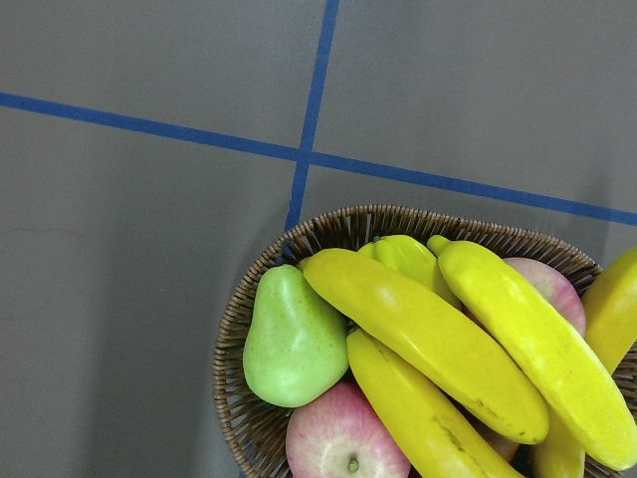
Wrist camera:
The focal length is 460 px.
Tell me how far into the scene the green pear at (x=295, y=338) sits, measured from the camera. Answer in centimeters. Approximately 28.4 centimeters.
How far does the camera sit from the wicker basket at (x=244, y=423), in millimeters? It's 321 millimeters away.
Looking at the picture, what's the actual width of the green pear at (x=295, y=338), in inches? About 2.5 inches, judging by the image.
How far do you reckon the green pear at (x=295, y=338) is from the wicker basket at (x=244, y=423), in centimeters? 8.6 centimeters or so.
